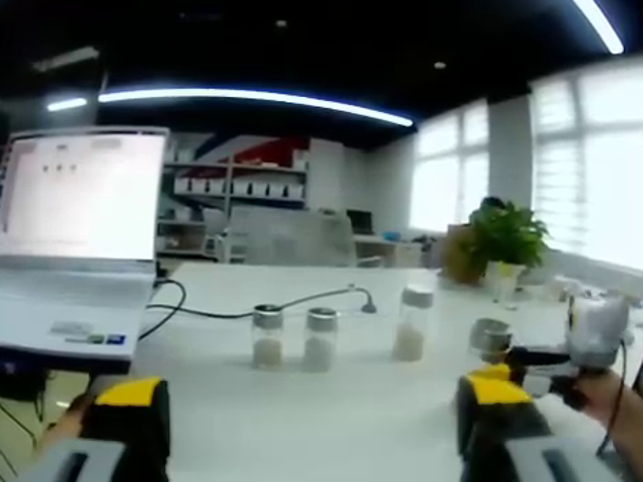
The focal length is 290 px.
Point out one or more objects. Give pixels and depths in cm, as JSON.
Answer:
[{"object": "open laptop", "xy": [75, 241], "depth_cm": 32.7}, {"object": "taller jar", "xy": [414, 321], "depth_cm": 44.8}, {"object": "wide white tabletop", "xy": [320, 440], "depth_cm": 24.9}, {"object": "potted plant", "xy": [507, 235], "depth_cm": 92.5}]

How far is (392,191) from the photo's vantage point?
4.918 m

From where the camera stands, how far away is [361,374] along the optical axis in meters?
0.399

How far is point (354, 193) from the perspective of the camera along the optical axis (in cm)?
549.2

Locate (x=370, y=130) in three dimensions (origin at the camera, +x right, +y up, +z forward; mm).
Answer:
(998, 2248, 5440)

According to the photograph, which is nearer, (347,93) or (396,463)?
(396,463)

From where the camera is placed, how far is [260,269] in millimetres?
1110

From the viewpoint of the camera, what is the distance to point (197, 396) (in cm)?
29.5

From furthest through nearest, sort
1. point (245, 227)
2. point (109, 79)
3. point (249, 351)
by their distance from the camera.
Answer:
point (109, 79)
point (245, 227)
point (249, 351)

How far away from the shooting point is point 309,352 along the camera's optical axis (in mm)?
402

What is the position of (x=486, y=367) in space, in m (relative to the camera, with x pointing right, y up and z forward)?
(0.195, -0.145, 0.270)

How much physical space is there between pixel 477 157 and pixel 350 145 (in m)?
2.923

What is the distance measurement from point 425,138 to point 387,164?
1.147 meters

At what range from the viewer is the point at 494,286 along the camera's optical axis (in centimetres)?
93.7

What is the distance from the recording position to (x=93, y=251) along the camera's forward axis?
0.341 m

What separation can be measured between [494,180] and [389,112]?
220.7 centimetres

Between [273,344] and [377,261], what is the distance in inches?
81.83

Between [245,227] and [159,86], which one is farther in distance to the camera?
[159,86]
